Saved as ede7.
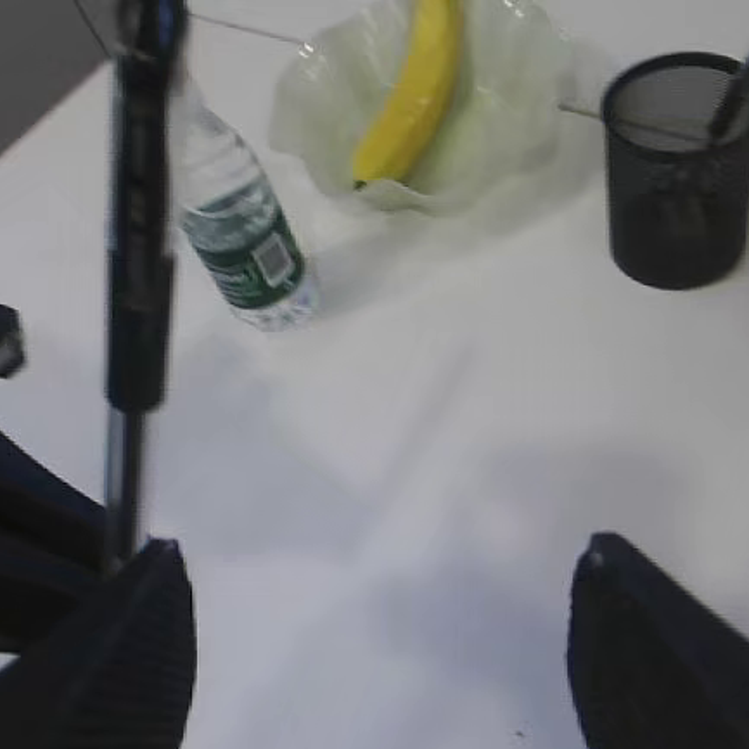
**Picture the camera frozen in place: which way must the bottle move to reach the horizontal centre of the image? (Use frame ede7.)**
right

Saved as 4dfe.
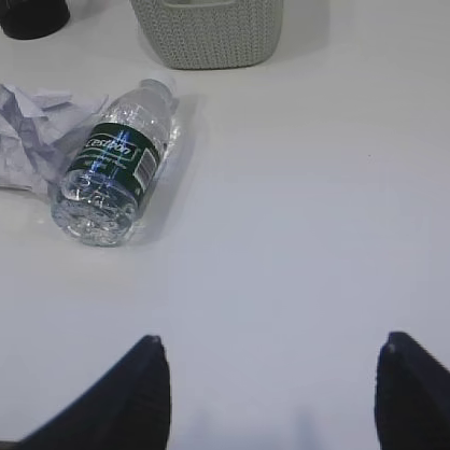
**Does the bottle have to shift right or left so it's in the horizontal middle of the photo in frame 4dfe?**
right

